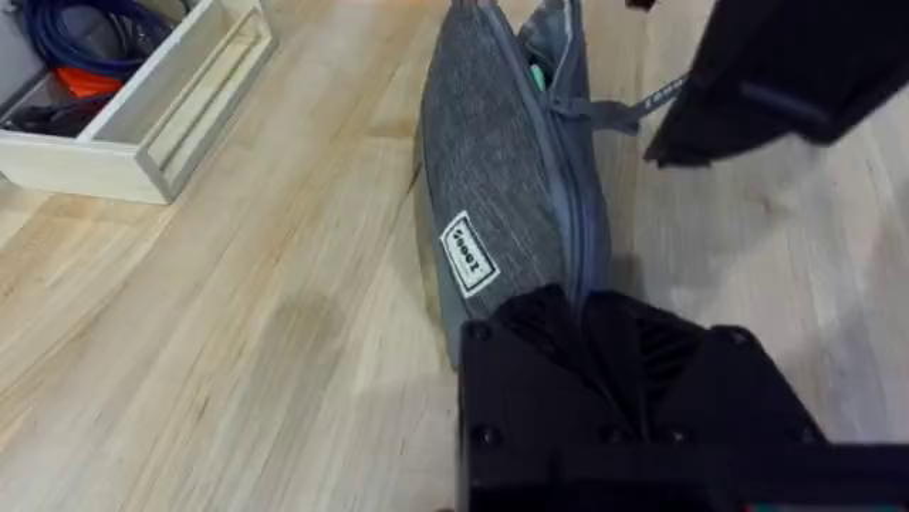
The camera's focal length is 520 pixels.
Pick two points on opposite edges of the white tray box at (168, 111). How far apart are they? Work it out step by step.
True size: about 18.9 cm
Edge pixels: (48, 190), (272, 44)
Size in pixels = sqrt((272 - 48)^2 + (190 - 44)^2) = 267 px
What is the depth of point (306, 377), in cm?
25.2
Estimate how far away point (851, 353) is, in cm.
24.7
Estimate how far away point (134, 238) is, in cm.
31.0
